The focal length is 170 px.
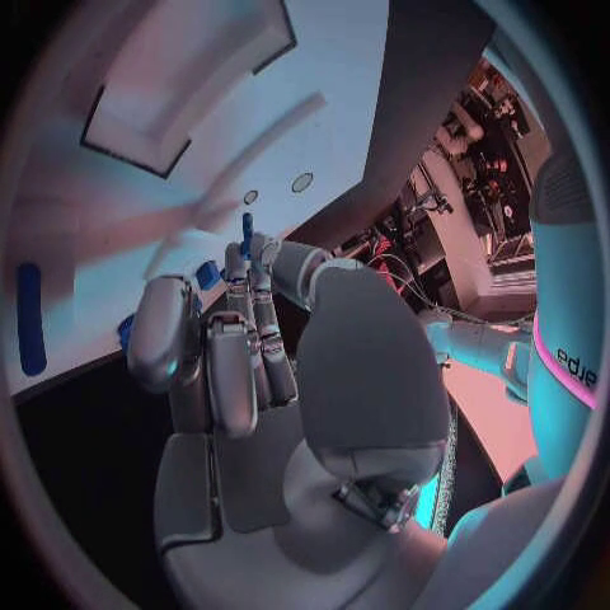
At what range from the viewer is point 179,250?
0.119m

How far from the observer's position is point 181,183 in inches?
2.93

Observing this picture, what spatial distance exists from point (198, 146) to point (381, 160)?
23.3 cm

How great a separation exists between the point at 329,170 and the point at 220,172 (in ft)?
0.381

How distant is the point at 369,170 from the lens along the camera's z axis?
20.3 cm

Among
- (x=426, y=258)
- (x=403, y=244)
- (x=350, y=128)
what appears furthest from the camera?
(x=426, y=258)

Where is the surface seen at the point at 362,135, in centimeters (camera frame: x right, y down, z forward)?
(6.1, -13.1, 12.7)

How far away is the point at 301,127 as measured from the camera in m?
0.090

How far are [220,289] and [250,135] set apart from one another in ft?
0.727

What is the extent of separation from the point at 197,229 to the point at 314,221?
197 millimetres

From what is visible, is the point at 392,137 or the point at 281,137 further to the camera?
the point at 392,137

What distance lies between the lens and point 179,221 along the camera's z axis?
9.6 centimetres

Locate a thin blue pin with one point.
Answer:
(247,229)

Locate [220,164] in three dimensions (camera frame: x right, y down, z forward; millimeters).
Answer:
(-47, -66, 81)

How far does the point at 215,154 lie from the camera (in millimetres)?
73

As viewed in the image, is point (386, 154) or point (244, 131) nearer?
point (244, 131)

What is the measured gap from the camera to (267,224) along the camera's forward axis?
0.577 feet

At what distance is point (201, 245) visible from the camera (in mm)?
134
